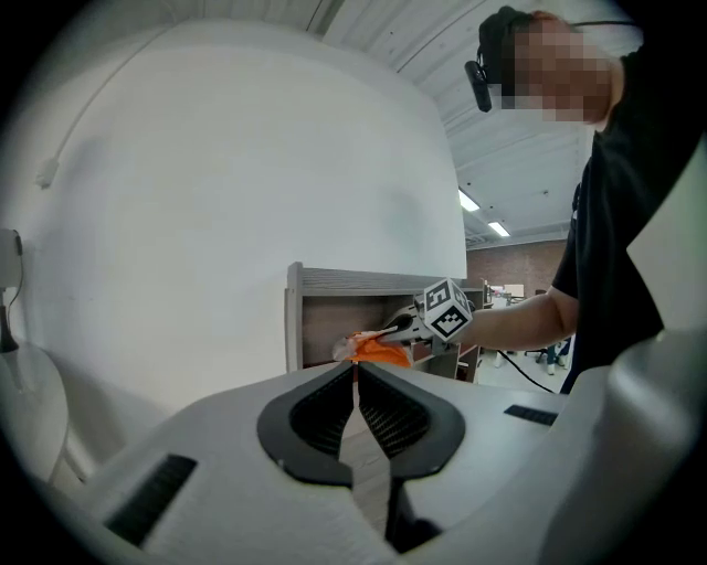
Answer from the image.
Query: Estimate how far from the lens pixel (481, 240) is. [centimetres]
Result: 426 cm
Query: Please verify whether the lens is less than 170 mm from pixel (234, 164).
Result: no
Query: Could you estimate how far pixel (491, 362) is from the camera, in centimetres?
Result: 218 cm
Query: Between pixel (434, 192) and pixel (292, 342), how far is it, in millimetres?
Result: 897 mm
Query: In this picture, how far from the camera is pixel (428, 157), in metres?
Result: 0.75 m
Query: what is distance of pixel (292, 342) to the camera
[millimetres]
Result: 324 mm
